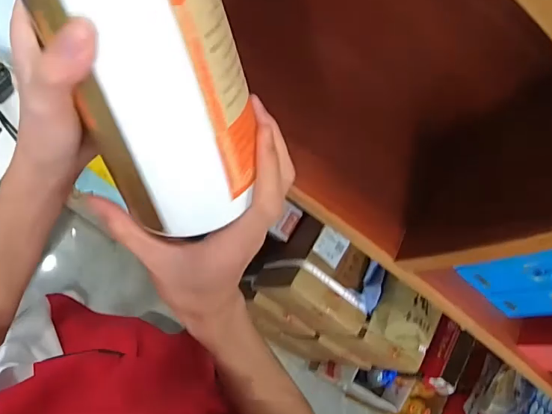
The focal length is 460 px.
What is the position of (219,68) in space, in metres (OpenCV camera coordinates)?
(-0.025, -0.066, 0.211)

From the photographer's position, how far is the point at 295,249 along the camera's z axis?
105.6 centimetres

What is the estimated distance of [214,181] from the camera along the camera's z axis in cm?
24.3

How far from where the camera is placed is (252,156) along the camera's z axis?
0.843 feet

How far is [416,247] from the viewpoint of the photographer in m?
0.72

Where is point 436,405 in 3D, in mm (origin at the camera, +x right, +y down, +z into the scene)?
(687, 758, 1622)

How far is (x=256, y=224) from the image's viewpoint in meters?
0.27

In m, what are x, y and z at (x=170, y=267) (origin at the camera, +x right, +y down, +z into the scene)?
(-0.067, 0.039, 0.289)

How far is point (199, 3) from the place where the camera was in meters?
0.19

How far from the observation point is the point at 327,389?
5.590 feet

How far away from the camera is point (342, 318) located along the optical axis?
40.86 inches

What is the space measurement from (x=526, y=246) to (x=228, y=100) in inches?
24.24

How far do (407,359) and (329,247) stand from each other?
0.38 meters

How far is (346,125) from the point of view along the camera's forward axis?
28.13 inches
